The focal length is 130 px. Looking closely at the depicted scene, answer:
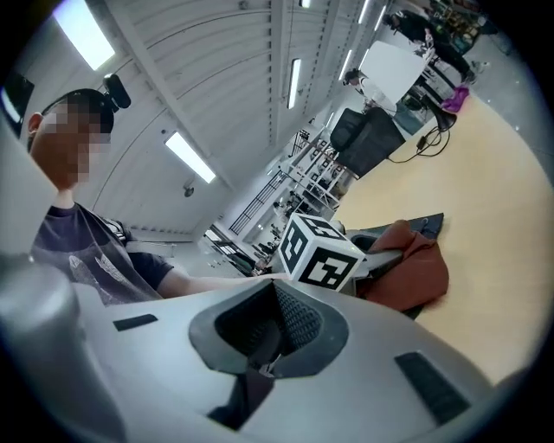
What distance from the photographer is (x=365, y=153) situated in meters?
0.774

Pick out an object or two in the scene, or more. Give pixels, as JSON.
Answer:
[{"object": "cloth", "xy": [414, 265]}]

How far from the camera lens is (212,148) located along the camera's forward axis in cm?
219.3

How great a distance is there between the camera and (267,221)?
415.1 centimetres

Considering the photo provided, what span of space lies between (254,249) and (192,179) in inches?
109.55

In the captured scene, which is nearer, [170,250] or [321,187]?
[170,250]

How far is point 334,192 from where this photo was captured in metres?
3.439

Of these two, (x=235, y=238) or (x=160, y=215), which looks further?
(x=235, y=238)

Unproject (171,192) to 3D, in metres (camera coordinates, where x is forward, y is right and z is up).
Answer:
(2.044, -1.925, 0.493)

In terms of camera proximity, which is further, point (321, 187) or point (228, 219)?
point (228, 219)

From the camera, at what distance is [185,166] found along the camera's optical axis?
195.6 cm

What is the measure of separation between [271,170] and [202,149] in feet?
8.321

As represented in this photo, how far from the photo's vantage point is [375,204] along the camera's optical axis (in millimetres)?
488

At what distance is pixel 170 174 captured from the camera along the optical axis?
177.4 centimetres

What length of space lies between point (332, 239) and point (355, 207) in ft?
2.244

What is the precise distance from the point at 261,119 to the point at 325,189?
2410 millimetres

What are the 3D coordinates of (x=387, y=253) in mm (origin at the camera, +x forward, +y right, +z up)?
(163, 173, -53)

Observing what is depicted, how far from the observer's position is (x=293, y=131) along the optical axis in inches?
146.57
